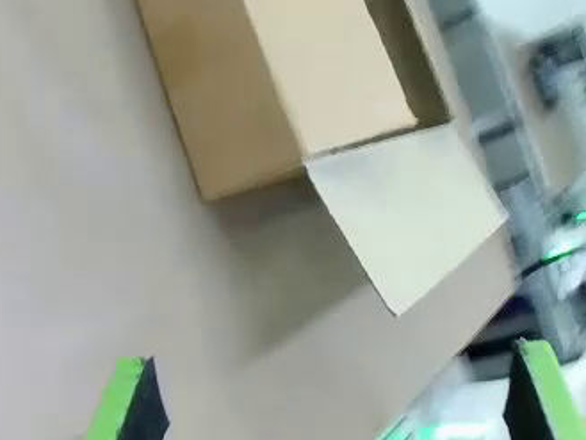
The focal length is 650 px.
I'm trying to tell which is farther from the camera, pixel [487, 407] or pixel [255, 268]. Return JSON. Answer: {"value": "pixel [487, 407]"}
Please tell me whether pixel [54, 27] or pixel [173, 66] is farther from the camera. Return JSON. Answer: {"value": "pixel [173, 66]"}
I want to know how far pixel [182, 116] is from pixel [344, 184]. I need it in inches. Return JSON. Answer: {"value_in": 5.5}
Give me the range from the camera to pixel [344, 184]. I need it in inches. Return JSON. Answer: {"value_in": 19.3}
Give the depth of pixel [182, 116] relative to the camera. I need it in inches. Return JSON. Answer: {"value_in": 20.0}
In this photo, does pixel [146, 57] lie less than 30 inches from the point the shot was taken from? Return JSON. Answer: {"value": true}
